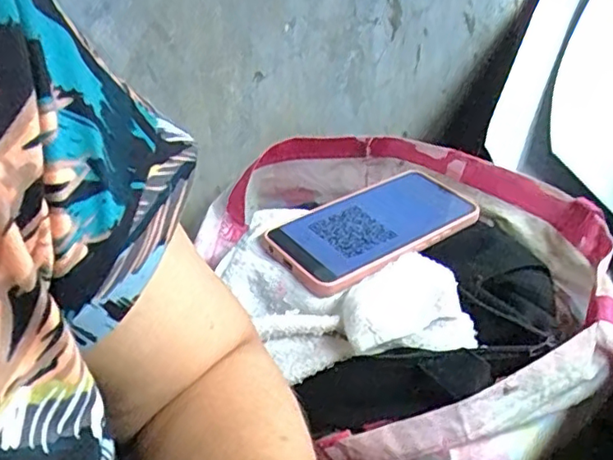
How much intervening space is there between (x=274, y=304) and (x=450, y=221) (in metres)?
0.150

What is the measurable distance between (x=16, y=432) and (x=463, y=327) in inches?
10.73

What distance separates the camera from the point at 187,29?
56.7 centimetres

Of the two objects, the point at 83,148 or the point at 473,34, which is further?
the point at 473,34

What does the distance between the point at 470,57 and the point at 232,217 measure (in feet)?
2.391

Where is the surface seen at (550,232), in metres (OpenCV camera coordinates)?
(0.201, 0.002, 0.495)

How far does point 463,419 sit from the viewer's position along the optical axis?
34.5cm

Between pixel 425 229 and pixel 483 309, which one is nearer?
pixel 483 309

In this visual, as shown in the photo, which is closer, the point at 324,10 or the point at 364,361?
the point at 364,361

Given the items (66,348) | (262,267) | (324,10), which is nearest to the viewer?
(66,348)

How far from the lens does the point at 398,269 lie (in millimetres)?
429

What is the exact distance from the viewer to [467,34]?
1.082 metres

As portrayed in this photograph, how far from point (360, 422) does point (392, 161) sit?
0.976ft

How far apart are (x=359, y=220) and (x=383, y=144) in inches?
5.29

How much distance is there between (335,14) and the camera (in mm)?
736

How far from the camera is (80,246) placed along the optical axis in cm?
21.6

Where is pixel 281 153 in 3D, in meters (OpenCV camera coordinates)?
(-0.025, -0.077, 0.603)

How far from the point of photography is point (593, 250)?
1.461 ft

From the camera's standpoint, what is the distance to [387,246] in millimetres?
444

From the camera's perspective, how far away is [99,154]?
218 mm

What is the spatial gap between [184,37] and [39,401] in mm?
439

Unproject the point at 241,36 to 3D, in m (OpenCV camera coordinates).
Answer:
(-0.068, -0.205, 0.635)

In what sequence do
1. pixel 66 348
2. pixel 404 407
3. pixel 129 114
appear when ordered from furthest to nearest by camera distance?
pixel 404 407 → pixel 129 114 → pixel 66 348
